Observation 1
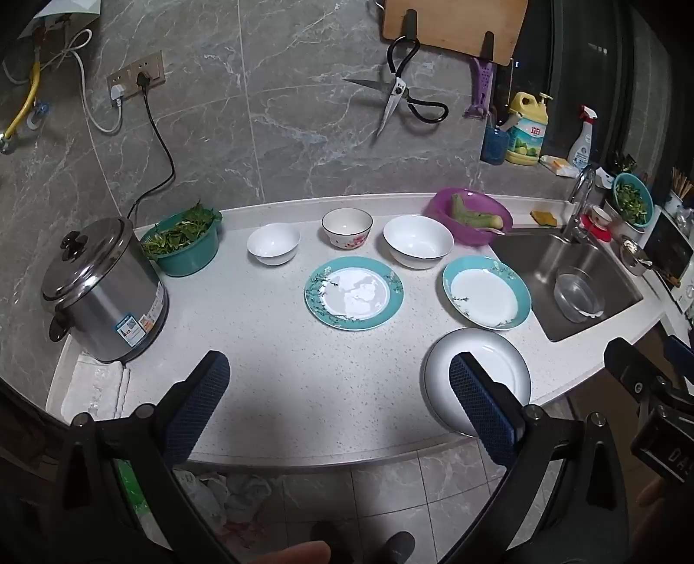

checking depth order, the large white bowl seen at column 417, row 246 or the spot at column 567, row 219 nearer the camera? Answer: the large white bowl seen at column 417, row 246
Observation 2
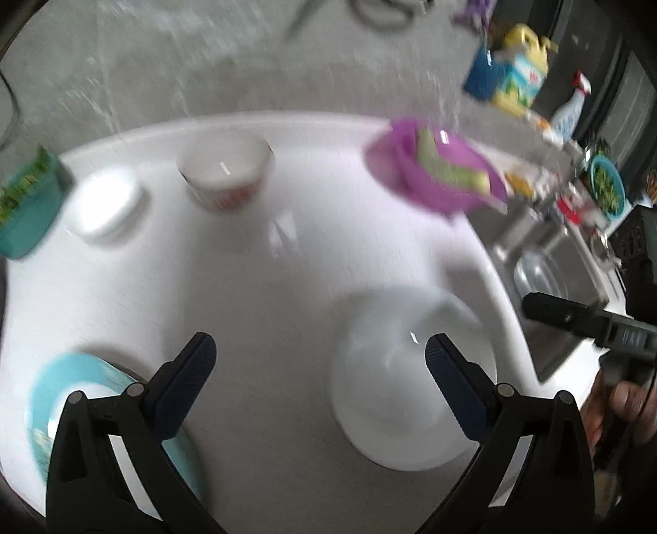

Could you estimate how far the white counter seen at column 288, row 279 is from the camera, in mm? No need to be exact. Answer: 205 millimeters
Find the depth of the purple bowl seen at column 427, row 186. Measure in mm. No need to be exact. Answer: 254 millimeters
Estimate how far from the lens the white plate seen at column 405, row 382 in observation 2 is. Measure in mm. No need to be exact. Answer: 174 millimeters
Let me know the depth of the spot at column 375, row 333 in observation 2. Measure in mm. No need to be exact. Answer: 193 millimeters
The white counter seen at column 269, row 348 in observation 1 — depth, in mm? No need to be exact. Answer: 433 millimeters
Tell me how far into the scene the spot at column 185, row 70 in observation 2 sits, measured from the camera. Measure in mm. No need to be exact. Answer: 213 millimeters
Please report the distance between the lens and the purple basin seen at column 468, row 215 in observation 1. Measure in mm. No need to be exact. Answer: 631 millimeters
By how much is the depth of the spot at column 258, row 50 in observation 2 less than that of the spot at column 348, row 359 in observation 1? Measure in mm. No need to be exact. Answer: 194 millimeters
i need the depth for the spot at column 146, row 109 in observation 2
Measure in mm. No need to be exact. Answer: 235 millimeters
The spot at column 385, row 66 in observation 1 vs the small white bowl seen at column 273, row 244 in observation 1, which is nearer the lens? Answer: the spot at column 385, row 66 in observation 1
